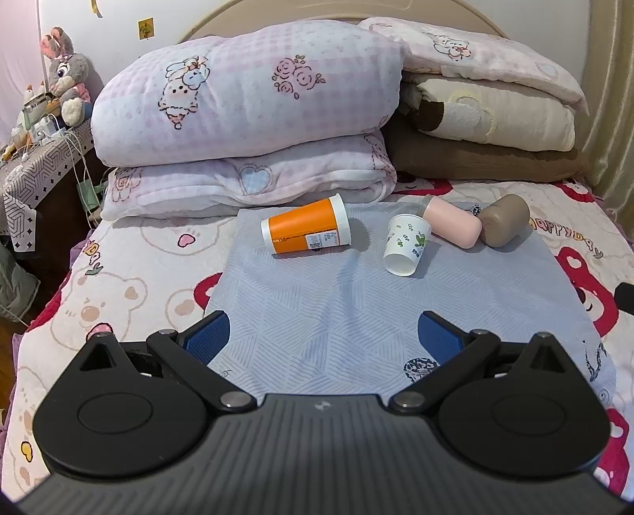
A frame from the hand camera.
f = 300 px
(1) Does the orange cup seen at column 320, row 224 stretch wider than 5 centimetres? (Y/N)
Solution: Y.
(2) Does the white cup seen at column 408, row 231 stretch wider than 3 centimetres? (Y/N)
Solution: Y.
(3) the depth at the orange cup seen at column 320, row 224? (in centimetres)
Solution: 45.4 centimetres.
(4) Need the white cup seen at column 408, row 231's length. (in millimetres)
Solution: 98 millimetres.
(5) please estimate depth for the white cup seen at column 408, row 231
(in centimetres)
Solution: 43.4 centimetres.
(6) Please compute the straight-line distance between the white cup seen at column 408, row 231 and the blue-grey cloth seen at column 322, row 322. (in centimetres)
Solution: 18.6 centimetres.
